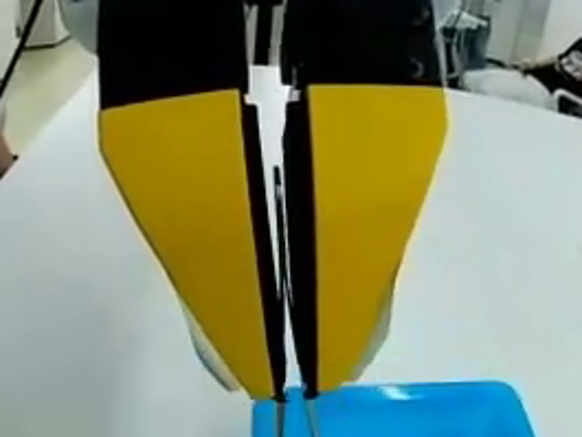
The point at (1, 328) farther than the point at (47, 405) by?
Roughly 3.8 centimeters.
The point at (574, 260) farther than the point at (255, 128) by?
Roughly 30.9 centimeters.
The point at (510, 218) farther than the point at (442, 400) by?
Roughly 23.2 centimeters.
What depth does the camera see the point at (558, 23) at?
Approximately 351.0 centimeters.
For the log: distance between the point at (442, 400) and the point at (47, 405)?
Around 20.3 centimeters.
